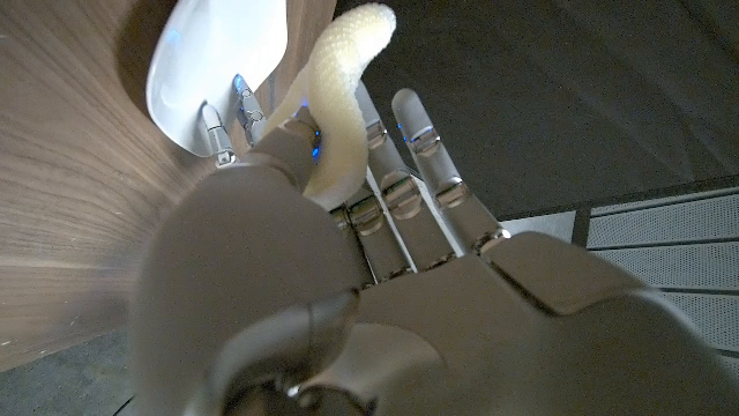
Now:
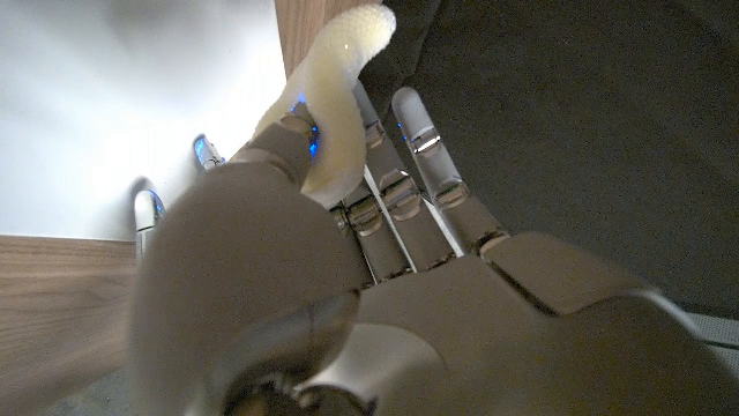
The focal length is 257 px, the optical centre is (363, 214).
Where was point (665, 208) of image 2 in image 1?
[551, 131]
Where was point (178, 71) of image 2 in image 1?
[230, 28]
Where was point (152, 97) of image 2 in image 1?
[217, 45]
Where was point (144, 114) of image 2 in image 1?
[211, 57]
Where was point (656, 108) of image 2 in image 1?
[532, 56]
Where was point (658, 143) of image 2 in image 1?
[538, 82]
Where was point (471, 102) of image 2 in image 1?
[415, 65]
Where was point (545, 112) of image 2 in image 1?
[467, 68]
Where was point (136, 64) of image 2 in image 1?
[215, 21]
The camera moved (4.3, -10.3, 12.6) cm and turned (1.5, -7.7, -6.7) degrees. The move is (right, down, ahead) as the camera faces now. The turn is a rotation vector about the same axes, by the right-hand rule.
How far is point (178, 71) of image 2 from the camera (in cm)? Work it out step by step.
Same point in image 1: (230, 28)
Lens distortion: small, but non-square pixels can throw off triangulation
Depth ≈ 17.7 cm
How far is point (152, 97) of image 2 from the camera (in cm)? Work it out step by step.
Same point in image 1: (217, 45)
Lens distortion: small, but non-square pixels can throw off triangulation
Depth ≈ 17.4 cm
